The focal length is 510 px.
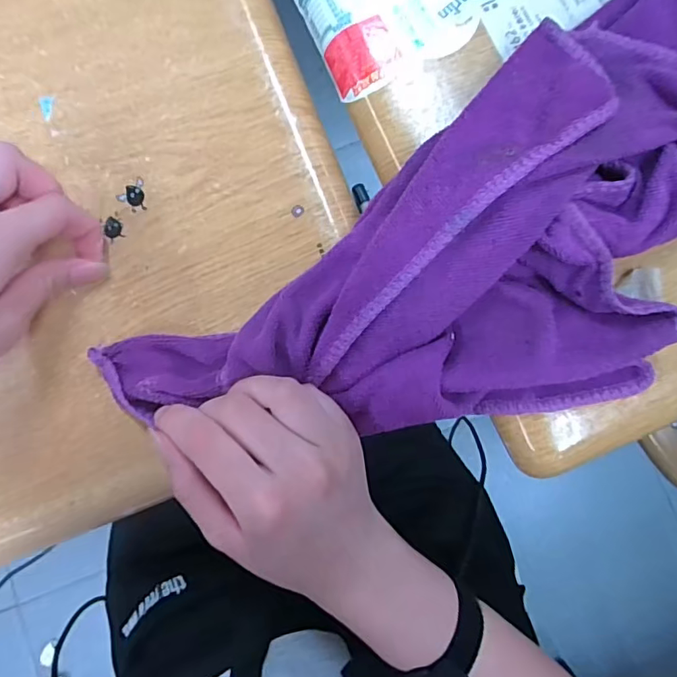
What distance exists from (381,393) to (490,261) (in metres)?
0.078

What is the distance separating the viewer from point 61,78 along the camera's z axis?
279mm

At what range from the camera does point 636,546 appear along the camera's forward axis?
3.202ft

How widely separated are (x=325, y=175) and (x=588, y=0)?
0.532 feet

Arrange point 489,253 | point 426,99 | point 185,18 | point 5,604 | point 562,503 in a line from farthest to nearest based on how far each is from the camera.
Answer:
1. point 5,604
2. point 562,503
3. point 185,18
4. point 426,99
5. point 489,253

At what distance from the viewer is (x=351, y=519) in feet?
0.806

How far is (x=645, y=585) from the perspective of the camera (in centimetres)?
96.9

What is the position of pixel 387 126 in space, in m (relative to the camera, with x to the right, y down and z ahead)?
(0.026, -0.109, 0.252)

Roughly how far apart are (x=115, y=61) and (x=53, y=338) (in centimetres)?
15.4

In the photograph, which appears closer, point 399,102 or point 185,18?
point 399,102

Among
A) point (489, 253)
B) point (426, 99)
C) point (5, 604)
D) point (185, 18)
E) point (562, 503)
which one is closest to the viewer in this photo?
point (489, 253)

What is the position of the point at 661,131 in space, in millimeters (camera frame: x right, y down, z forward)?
(140, -90, 208)

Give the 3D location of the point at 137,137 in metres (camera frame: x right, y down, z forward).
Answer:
(-0.108, -0.109, 0.274)

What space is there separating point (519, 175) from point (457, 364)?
85 millimetres

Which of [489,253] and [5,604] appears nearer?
[489,253]

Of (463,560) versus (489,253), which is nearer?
(489,253)

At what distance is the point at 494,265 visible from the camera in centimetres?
21.4

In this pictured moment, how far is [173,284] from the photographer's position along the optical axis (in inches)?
10.54

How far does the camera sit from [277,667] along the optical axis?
0.363m

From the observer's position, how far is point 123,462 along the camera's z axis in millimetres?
262

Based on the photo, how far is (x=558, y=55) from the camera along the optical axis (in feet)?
0.705

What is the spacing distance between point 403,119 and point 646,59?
0.370ft

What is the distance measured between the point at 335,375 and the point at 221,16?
208 mm
